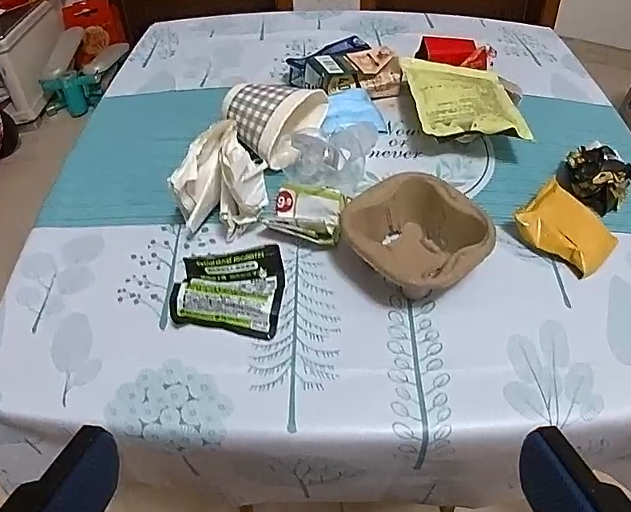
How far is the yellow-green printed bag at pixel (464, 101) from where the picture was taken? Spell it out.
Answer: four hundred sixty-one millimetres
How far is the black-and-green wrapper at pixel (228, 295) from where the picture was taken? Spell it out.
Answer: three hundred forty-five millimetres
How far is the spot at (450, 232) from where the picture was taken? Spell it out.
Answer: three hundred seventy-eight millimetres
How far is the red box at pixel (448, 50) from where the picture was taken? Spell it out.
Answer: five hundred thirty-three millimetres
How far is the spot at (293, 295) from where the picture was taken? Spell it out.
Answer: three hundred sixty-nine millimetres
